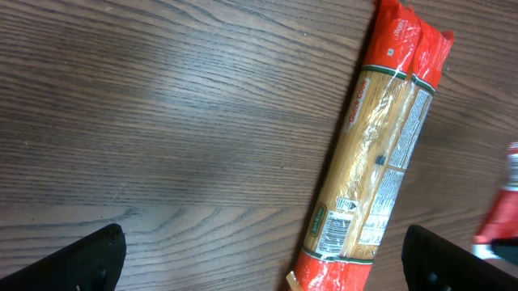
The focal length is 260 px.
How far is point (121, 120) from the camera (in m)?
0.19
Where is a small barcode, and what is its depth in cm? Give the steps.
Location: (337, 225)
Edge pixels: (327, 255), (340, 216)
Span in pixels = √((340 − 327)² + (255 − 216)²) = 41 px
Actual span ≈ 4.0 cm
Depth = focal length × actual span / span in pixels = 260 × 4.0 / 41 = 25.4 cm
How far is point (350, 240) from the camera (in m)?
0.25
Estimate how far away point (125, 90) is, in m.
0.18
